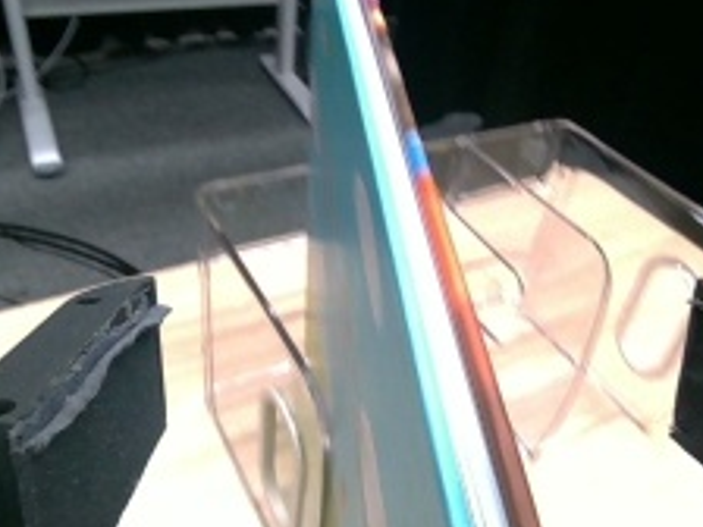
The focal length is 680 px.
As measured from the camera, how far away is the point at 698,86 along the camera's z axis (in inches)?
38.81

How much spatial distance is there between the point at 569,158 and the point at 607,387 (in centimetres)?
14.9

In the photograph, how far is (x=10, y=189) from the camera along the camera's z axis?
1615mm

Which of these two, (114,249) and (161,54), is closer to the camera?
(114,249)

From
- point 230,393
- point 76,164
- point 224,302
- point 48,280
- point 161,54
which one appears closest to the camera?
point 224,302

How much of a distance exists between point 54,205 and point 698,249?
150.7 cm

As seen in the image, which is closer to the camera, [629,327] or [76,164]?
[629,327]

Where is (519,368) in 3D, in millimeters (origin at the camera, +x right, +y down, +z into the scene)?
(109, 69, 440)

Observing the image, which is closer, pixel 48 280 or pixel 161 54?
pixel 48 280

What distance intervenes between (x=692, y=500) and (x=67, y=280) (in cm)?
128.1

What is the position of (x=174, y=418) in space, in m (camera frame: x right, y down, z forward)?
(-0.101, 0.089, 0.389)

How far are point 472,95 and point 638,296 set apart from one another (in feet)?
4.231

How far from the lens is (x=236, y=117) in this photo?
78.70 inches

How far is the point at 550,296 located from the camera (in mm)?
386

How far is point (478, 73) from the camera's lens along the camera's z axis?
158.0 centimetres

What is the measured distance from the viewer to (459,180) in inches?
15.64

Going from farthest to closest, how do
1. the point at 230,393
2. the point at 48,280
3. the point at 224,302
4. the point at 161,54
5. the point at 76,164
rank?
the point at 161,54, the point at 76,164, the point at 48,280, the point at 230,393, the point at 224,302

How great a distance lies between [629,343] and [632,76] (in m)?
0.834

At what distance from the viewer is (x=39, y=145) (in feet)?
5.522

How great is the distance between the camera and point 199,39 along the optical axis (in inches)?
94.31

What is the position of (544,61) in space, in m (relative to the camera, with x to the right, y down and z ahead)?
(0.378, -0.396, 1.337)

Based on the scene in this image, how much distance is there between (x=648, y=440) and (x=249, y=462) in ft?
0.793

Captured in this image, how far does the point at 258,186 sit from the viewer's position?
33.3cm
